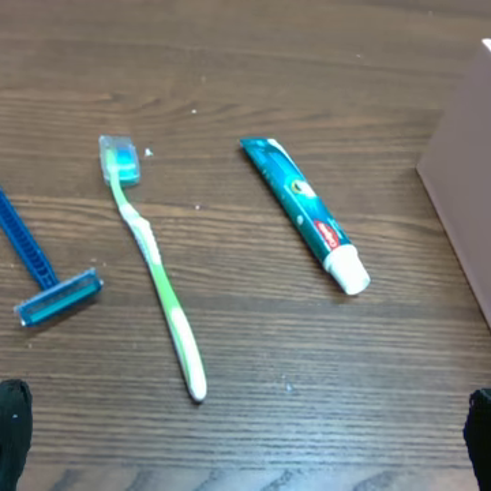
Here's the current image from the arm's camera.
**Question:** whats the distance to the razor at (33,259) from the gripper fingers
Tell me briefly.
**Answer:** The distance from the fingertips to the razor at (33,259) is 195 mm.

